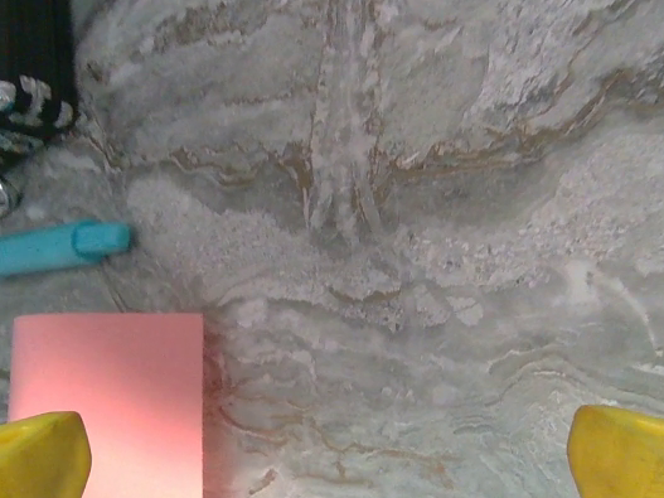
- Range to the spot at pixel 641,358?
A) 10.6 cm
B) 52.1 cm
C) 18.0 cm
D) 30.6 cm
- C
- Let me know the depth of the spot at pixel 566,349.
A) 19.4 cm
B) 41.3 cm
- A
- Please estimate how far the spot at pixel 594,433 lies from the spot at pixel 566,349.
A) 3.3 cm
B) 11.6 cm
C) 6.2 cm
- B
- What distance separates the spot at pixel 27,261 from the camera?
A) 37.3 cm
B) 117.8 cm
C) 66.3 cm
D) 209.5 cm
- A
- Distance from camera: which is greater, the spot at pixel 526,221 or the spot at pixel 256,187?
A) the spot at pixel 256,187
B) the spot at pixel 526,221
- A
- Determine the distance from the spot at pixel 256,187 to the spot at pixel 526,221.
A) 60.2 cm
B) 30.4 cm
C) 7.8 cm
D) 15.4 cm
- D
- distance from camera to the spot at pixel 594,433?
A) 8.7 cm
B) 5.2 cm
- A
